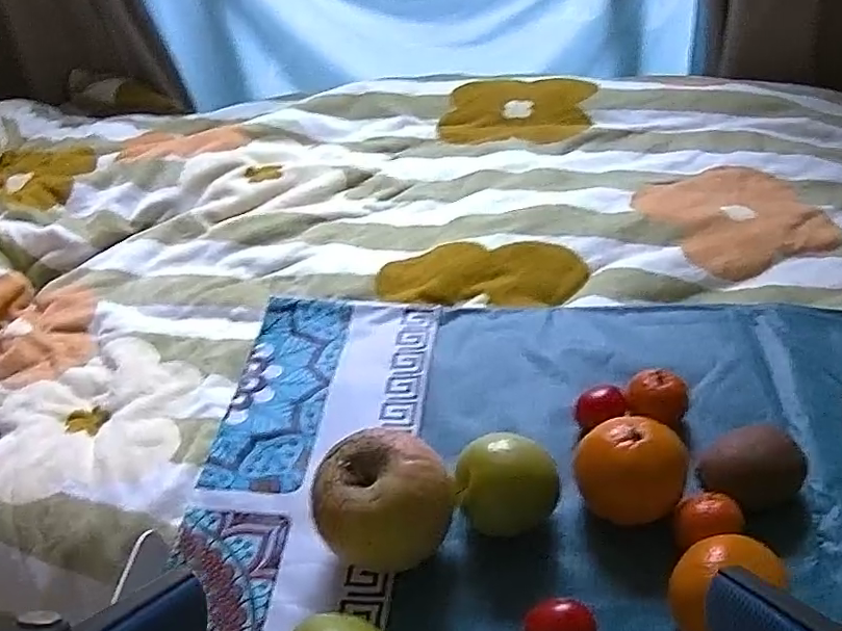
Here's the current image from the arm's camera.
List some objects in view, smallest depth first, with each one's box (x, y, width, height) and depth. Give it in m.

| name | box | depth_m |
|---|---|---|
| orange fruit | [672, 492, 73, 59] | 0.376 |
| orange fruit | [573, 416, 115, 109] | 0.388 |
| green apple | [455, 432, 105, 104] | 0.388 |
| brown kiwi | [696, 424, 112, 88] | 0.395 |
| orange fruit | [624, 368, 65, 58] | 0.451 |
| small red tomato | [575, 385, 53, 46] | 0.455 |

